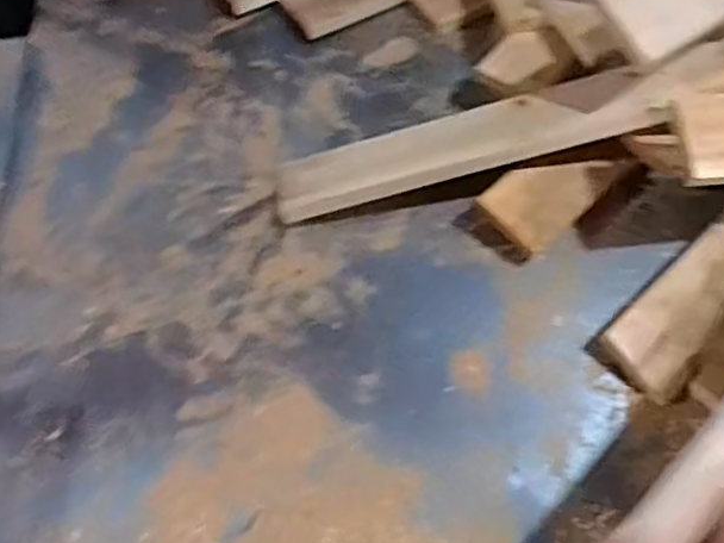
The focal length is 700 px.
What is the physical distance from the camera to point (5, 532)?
603mm

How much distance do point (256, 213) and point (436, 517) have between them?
1.197 feet

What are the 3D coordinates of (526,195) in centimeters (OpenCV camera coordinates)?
(16.7, -7.6, 69.9)

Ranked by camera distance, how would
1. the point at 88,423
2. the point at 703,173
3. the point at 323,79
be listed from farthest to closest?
1. the point at 323,79
2. the point at 88,423
3. the point at 703,173

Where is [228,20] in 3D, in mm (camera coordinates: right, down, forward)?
(-175, -329, 926)

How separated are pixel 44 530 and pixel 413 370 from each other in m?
0.335

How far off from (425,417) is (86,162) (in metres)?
0.484

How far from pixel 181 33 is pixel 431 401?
1.930 ft

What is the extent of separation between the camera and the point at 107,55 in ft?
2.940

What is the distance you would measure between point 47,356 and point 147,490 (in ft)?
0.564

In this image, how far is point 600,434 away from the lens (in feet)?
2.015

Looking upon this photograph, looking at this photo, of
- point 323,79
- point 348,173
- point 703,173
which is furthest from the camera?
point 323,79

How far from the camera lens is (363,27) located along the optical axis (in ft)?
2.988

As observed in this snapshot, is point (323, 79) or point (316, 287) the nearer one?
point (316, 287)

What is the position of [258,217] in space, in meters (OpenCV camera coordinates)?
(-0.110, -0.058, 0.761)

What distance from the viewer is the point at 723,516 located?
1.465 ft

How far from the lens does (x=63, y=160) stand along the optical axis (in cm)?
81.9

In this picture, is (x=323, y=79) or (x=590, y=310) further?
(x=323, y=79)

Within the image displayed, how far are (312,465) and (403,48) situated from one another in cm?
54.2

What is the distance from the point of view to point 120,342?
0.690 meters

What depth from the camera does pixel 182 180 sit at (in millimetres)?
795

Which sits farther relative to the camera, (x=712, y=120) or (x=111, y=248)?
(x=111, y=248)

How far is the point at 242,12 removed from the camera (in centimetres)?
92.9
